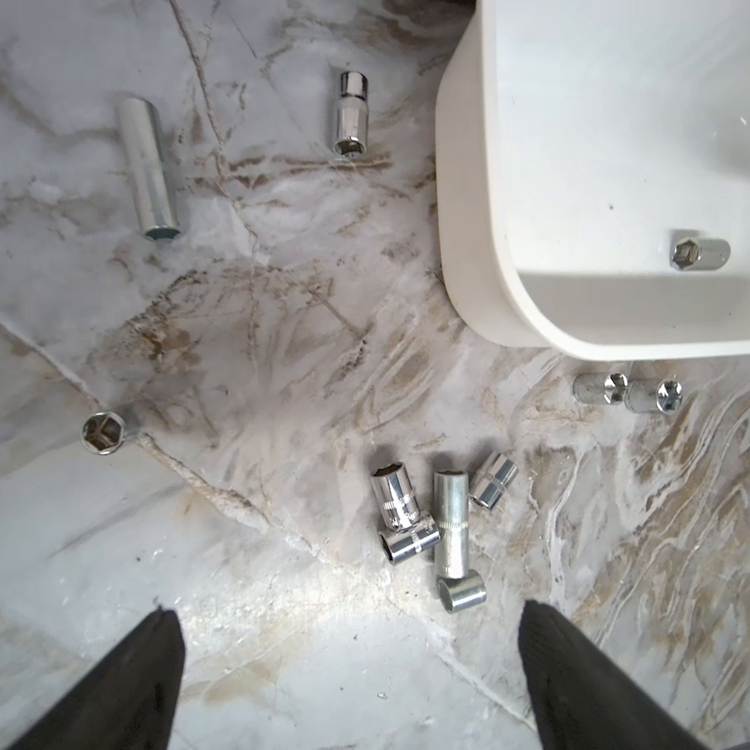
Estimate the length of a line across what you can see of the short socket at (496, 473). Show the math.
Physical size ≈ 2.6 cm
Endpoints: (476, 502), (507, 458)
Size in the image = √((507 - 476)² + (502 - 458)²) = 54 px
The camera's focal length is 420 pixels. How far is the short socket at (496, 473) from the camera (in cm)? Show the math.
Depth = focal length × physical size / size in the image = 420 × 2.6 / 54 = 20.2 cm
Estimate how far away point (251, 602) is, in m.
0.194
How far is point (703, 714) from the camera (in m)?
0.271
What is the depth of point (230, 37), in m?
0.188
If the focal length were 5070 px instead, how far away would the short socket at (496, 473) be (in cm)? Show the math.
Depth = focal length × physical size / size in the image = 5070 × 2.6 / 54 = 244.1 cm
